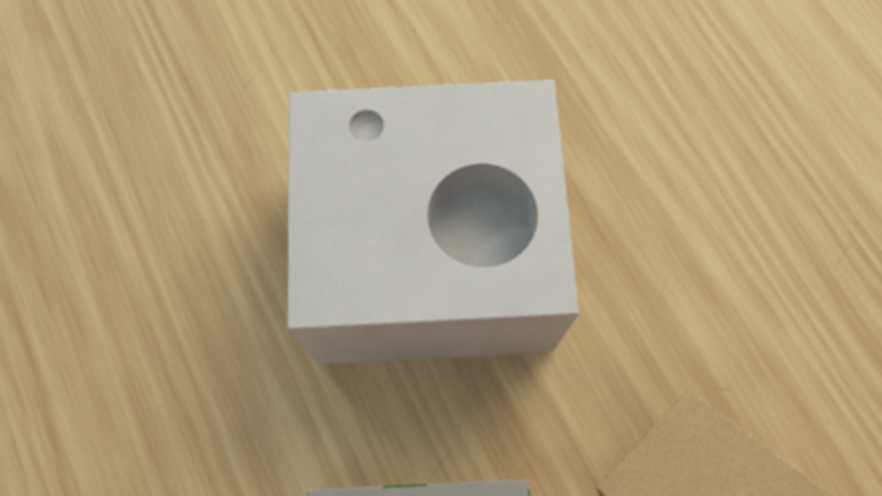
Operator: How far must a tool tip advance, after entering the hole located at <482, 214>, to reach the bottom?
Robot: 2.3 centimetres
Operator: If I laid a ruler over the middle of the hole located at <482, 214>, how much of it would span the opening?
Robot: 3.9 centimetres
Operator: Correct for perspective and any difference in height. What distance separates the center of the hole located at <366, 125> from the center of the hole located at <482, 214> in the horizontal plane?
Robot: 5.4 centimetres
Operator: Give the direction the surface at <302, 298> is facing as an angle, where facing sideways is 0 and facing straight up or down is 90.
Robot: 90 degrees
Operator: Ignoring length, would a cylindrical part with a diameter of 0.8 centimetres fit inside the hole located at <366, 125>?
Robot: yep
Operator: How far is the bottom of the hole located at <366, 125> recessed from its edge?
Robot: 0.4 centimetres
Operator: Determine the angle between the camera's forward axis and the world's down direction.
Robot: 18 degrees
